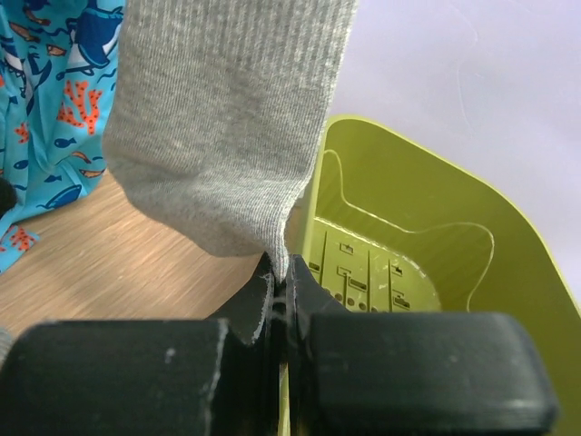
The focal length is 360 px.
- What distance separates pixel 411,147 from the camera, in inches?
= 15.0
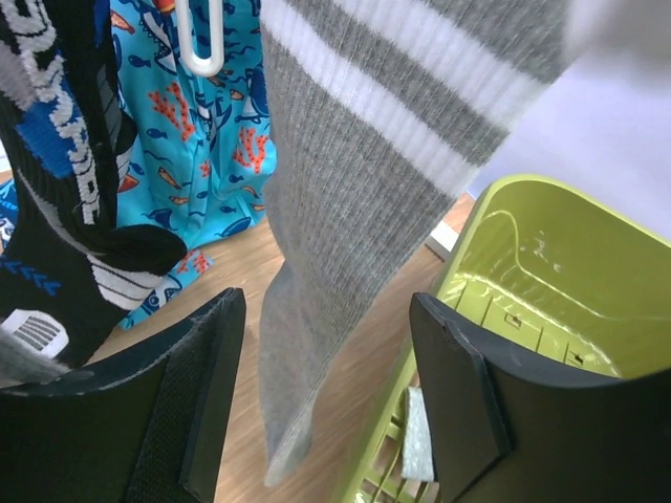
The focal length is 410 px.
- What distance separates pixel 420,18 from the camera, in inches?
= 2.7
